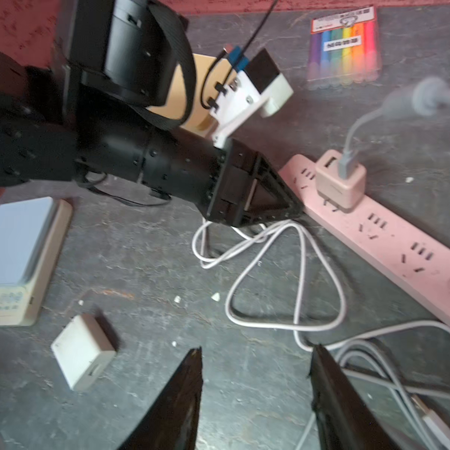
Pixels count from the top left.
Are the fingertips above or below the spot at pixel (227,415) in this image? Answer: Above.
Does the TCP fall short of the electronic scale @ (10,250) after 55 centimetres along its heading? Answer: No.
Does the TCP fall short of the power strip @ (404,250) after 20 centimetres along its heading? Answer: No.
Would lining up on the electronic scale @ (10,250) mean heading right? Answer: No.
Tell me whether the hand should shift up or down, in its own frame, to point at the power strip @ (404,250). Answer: Down.
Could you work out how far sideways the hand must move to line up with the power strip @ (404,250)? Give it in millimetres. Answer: Right 130 millimetres.
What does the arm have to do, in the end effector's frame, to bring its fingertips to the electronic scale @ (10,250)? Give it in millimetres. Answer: Left 349 millimetres / down 109 millimetres / forward 240 millimetres.
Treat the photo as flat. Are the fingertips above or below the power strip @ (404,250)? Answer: Below.
